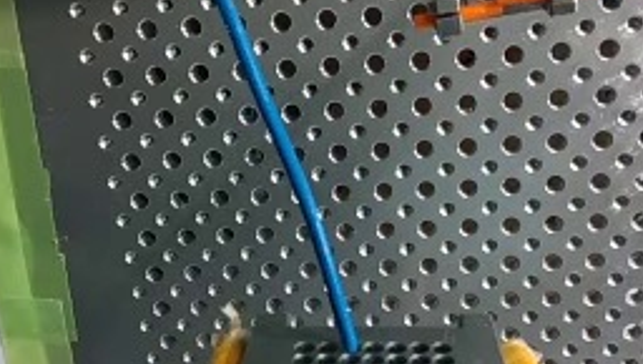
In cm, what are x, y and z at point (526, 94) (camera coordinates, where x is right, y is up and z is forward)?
(9.1, 3.9, 33.6)

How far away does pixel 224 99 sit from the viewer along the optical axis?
1.175ft

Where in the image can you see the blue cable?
(280, 136)

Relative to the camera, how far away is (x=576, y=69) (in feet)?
1.082

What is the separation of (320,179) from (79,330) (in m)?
0.159

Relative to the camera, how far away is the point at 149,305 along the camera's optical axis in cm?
39.7

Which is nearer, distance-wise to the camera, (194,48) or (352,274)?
(194,48)

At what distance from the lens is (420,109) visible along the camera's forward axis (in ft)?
1.142

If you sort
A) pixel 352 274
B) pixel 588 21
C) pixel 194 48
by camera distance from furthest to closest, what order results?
1. pixel 352 274
2. pixel 194 48
3. pixel 588 21

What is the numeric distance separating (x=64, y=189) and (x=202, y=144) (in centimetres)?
7.5

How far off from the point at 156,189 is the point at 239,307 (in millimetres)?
75

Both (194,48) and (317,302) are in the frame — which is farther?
(317,302)

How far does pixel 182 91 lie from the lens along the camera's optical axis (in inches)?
14.22

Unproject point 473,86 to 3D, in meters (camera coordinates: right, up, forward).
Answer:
(0.068, 0.042, 0.338)

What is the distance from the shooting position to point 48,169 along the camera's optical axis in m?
0.379

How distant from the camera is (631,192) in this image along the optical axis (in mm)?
344

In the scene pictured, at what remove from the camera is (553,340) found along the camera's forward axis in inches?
14.72

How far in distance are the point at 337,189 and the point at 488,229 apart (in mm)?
75
